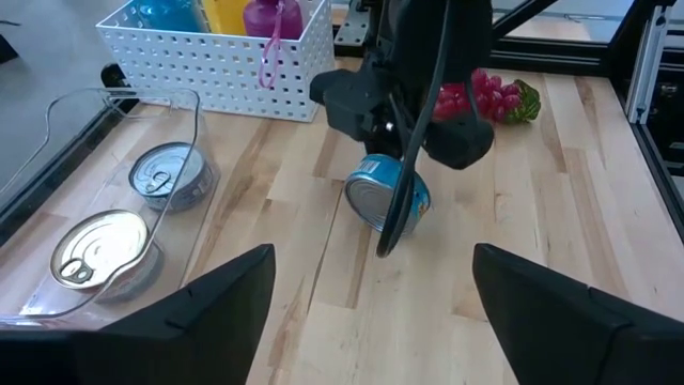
Q1. Does the round metal can at (157, 166) measure less than 200mm from side to side?
A1. yes

Q2. How far does the camera sit from the round metal can at (157, 166)? (in mm) Number only.
A2. 405

